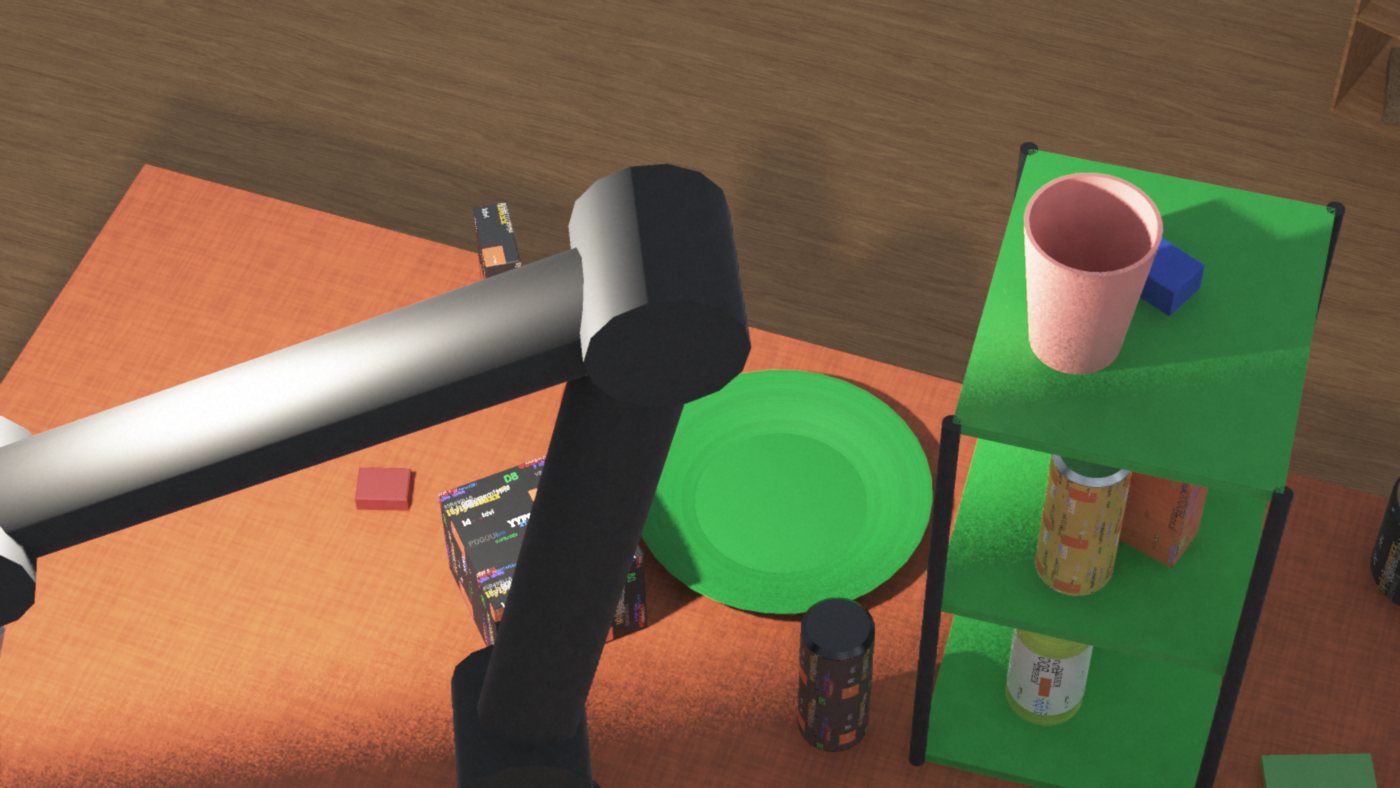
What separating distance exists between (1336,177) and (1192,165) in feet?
0.612

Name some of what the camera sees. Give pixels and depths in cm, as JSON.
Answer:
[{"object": "plate", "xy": [788, 493], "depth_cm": 214.7}, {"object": "can", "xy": [1080, 525], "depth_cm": 176.9}]

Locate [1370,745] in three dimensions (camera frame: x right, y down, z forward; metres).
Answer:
(0.497, 0.260, 2.005)

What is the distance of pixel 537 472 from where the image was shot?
6.704 feet

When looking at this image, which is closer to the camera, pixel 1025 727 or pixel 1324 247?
pixel 1324 247

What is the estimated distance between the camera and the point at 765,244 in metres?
3.473

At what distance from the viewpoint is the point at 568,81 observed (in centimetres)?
365.7

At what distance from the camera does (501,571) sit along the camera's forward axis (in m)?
1.988

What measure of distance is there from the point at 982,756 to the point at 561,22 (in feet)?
6.376

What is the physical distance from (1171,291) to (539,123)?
6.520 ft

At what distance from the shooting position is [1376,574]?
6.830 ft

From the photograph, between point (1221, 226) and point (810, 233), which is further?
point (810, 233)

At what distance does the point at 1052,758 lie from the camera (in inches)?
78.32

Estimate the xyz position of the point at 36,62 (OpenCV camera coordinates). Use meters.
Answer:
(-0.904, -0.452, 3.689)

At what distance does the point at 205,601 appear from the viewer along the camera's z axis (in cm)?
209.4

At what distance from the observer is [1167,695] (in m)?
2.022

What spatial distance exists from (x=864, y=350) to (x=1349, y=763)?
4.727 feet

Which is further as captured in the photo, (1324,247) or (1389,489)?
(1389,489)
